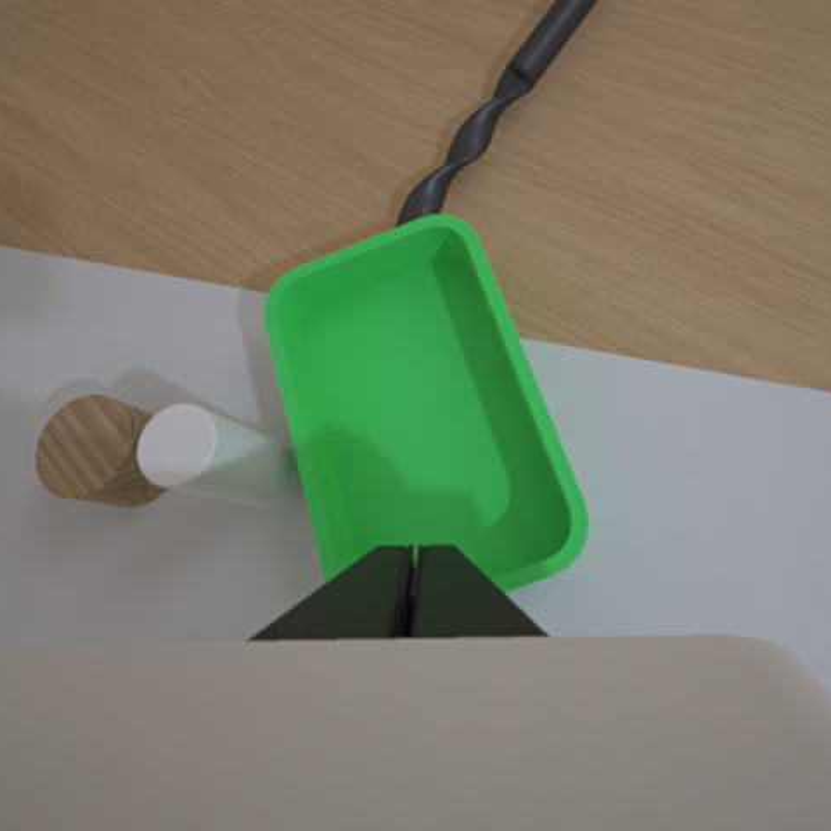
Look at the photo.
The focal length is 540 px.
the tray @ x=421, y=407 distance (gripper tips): 6 centimetres
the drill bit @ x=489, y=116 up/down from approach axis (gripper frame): up by 12 centimetres
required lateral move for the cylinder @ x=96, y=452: left
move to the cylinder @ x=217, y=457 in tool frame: left by 5 centimetres, up by 2 centimetres, forward by 1 centimetre
